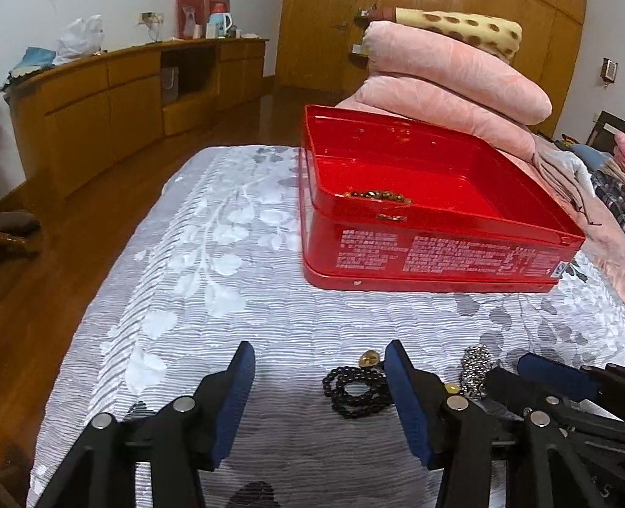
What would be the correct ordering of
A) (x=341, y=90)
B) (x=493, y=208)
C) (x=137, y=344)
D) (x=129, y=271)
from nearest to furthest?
(x=137, y=344) < (x=129, y=271) < (x=493, y=208) < (x=341, y=90)

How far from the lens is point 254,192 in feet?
0.90

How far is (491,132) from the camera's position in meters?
0.76

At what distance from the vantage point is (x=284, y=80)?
343.6cm

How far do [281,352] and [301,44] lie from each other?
13.131ft

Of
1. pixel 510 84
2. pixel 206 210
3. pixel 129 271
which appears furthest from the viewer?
pixel 510 84

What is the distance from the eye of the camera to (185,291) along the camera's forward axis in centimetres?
17.4

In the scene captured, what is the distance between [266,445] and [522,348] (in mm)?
182

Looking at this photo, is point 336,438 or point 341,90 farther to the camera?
point 341,90

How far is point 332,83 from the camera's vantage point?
3272mm

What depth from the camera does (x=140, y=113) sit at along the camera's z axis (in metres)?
1.26

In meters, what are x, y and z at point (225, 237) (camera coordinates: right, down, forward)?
(-0.067, -0.013, 0.219)

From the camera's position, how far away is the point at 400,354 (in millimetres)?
103

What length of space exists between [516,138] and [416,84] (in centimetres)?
37.2

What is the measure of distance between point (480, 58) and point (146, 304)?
1006 millimetres

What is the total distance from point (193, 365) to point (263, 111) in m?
2.41

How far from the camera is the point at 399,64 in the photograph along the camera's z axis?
74.2 centimetres

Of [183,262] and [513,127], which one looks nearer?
[183,262]

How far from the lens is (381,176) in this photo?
0.34m

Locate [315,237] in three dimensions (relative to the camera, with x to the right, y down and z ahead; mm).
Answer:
(2, -9, 171)

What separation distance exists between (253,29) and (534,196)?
347.5cm

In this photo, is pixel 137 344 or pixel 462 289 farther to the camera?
pixel 462 289

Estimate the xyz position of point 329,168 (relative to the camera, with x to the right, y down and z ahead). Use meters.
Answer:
(0.019, -0.101, 0.338)
